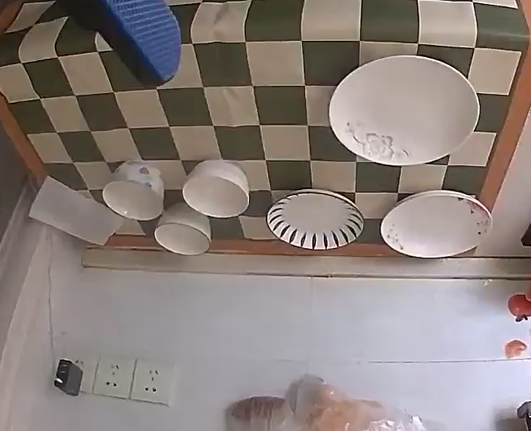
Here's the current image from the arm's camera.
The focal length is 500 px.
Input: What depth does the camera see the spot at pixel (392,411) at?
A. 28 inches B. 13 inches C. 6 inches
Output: A.
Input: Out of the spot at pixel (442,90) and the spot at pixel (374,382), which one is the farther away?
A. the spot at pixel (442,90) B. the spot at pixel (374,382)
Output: B.
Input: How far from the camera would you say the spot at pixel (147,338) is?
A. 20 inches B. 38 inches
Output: B.
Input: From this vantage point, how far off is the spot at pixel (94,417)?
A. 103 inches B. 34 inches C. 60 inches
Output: B.
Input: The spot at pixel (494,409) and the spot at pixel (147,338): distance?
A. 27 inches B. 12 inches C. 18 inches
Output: A.
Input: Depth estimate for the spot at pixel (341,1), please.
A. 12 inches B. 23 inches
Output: B.
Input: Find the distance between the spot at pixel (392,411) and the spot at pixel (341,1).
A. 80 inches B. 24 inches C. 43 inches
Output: B.
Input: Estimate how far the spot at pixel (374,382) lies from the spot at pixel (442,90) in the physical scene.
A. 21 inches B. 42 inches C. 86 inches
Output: A.
